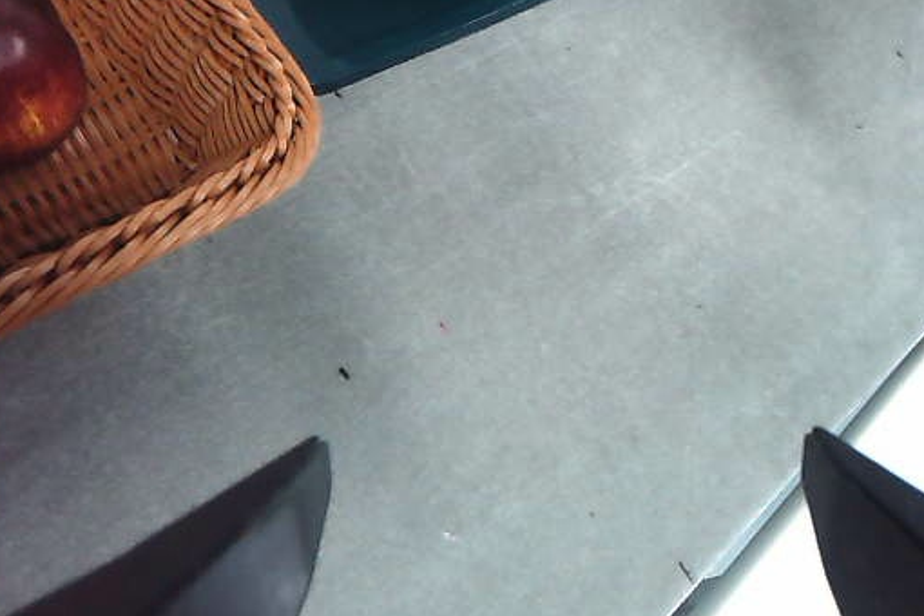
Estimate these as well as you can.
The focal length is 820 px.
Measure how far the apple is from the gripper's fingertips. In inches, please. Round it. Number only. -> 9
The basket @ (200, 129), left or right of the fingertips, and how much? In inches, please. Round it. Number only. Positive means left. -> 5
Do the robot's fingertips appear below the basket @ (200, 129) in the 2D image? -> yes
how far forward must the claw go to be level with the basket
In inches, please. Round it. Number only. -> 8
